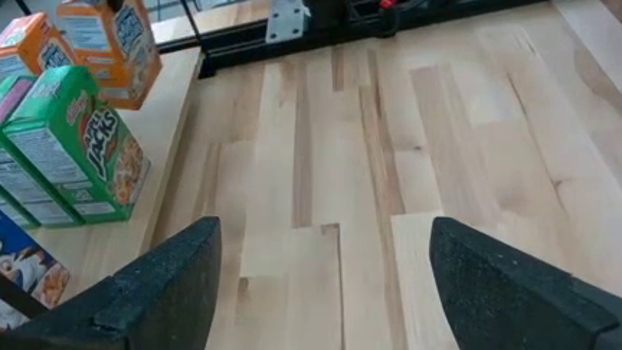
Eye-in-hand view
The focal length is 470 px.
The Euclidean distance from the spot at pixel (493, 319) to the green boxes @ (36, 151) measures 355 millimeters.
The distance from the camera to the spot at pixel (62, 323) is 59 millimeters.
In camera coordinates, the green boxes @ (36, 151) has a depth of 341 millimeters.
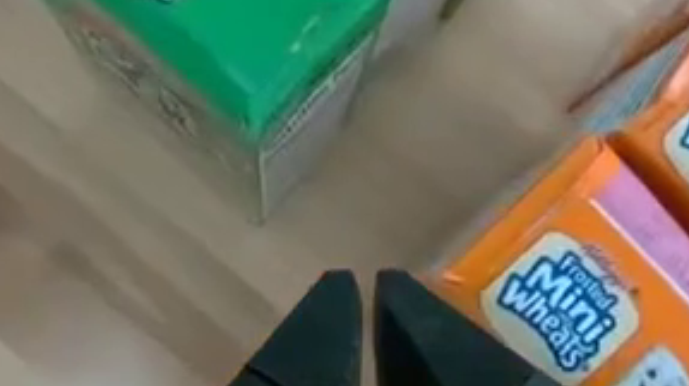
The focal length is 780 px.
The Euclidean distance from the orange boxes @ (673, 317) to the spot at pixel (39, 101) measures 210 millimeters.
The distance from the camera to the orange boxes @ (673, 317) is 140 millimeters.
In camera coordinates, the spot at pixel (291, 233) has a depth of 263 millimeters.
